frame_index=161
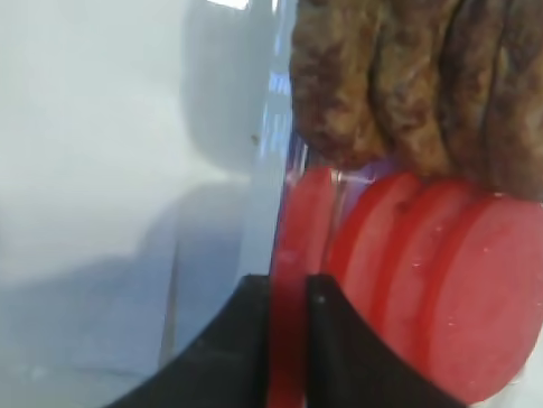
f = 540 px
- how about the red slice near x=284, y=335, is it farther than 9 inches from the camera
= Nope.
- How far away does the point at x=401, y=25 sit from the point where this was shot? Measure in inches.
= 5.9
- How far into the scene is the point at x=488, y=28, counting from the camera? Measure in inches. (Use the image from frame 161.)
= 6.0
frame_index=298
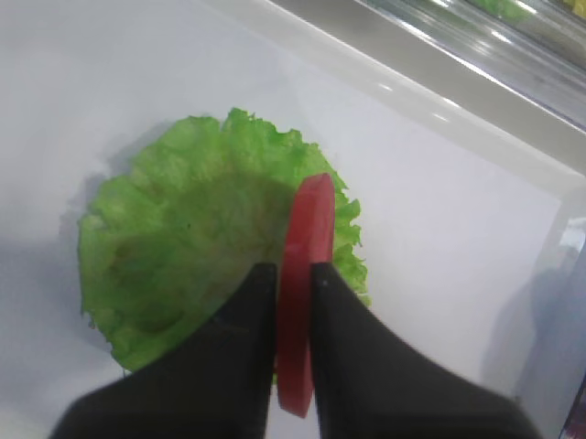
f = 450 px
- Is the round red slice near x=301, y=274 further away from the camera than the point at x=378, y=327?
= Yep.
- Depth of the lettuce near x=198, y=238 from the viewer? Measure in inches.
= 7.2
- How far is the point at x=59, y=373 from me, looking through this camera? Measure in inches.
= 7.6
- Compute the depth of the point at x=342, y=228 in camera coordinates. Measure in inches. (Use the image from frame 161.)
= 6.8
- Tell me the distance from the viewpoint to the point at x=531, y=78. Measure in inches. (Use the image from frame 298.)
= 8.2
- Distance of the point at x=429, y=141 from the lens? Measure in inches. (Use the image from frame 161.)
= 6.6
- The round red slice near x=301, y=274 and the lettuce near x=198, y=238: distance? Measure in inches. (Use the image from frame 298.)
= 3.2
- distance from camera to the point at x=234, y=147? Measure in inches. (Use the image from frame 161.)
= 8.0
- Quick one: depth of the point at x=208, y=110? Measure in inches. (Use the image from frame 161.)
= 7.9
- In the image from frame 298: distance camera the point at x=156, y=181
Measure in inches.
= 6.9
